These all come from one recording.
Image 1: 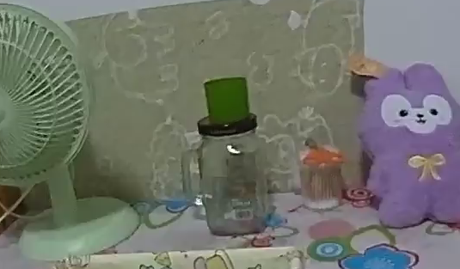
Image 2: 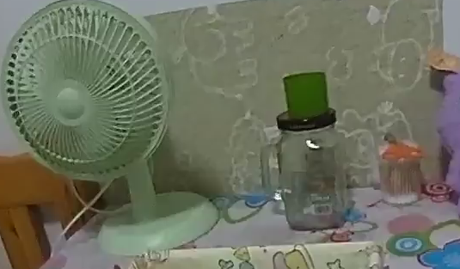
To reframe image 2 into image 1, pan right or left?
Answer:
right
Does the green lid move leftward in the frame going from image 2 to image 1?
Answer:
yes
